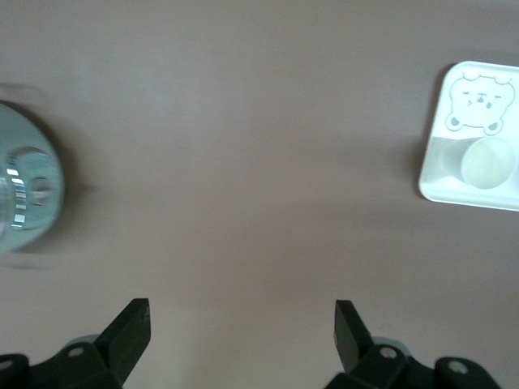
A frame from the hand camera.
(1) Tell me whether the jaws would still fall short of the cream bear tray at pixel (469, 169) once pushed 200 mm along their axis. (yes/no)
Solution: yes
(2) The cream bear tray — how much sideways and how much up or down to line up?
Solution: right: 303 mm, up: 78 mm
